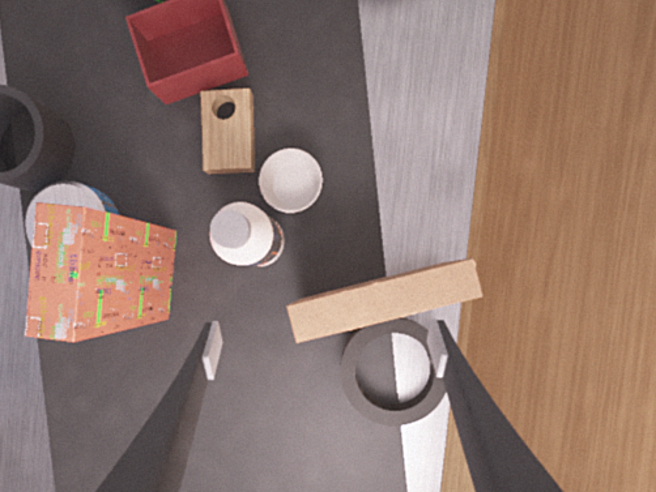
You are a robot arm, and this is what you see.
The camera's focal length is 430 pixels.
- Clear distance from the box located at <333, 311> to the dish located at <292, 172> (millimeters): 84 millimeters
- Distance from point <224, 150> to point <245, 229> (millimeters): 139 millimeters
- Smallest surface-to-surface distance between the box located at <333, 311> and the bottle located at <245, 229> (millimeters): 48 millimeters
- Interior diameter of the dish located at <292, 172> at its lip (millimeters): 59 millimeters
